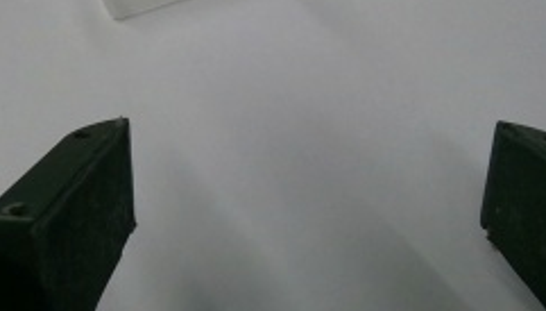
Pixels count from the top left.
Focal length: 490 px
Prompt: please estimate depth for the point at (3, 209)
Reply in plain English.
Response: The point at (3, 209) sits 64 millimetres from the camera.

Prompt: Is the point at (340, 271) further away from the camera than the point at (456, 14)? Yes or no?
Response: No.

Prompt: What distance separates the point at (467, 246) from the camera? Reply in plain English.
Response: Looking through the camera, the point at (467, 246) is about 120 millimetres away.

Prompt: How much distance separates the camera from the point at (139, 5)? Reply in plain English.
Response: The point at (139, 5) appears at a camera distance of 166 millimetres.

